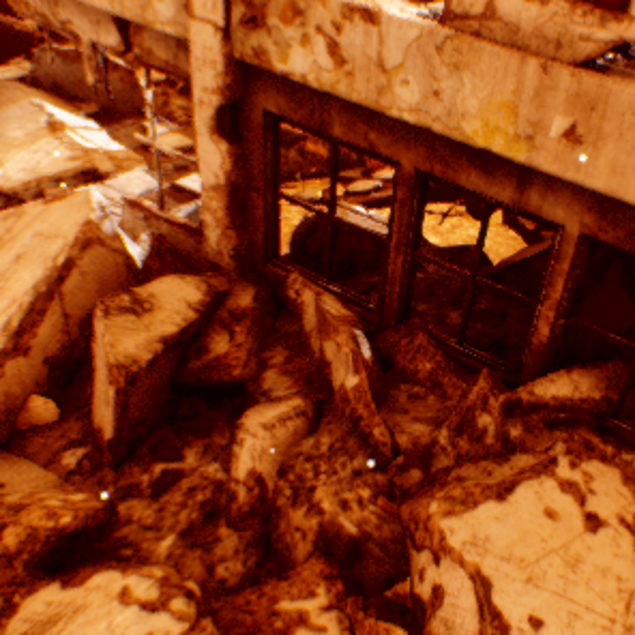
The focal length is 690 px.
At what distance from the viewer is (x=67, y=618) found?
158 inches

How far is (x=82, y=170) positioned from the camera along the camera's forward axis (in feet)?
28.8

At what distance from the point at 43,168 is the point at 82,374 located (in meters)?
3.38

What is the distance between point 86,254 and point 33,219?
665mm

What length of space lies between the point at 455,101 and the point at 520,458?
255 centimetres

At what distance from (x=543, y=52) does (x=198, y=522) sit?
408cm

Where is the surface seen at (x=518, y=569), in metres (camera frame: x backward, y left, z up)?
(-3.96, -1.22, -1.53)

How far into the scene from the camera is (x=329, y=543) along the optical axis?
15.9 ft

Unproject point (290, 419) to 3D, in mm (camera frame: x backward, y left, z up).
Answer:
(-5398, 157, -787)

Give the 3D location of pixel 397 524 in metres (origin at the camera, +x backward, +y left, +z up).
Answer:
(-4.84, -0.60, -1.48)

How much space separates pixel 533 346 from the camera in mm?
5273

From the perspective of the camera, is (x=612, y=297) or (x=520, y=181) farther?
(x=612, y=297)

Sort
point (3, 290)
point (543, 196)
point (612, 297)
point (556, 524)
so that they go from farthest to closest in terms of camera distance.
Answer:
point (3, 290), point (612, 297), point (543, 196), point (556, 524)

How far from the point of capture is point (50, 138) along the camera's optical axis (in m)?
9.32

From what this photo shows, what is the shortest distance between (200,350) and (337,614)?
274cm

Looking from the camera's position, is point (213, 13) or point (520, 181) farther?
point (213, 13)

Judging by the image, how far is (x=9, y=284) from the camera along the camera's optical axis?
6323 mm

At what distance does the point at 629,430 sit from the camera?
5105 mm

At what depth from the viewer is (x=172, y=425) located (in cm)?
623

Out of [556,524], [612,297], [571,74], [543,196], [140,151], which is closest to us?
[571,74]

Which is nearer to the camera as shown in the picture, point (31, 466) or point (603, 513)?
point (603, 513)

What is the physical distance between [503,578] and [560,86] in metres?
3.02

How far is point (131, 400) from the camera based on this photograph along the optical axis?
5.59 metres
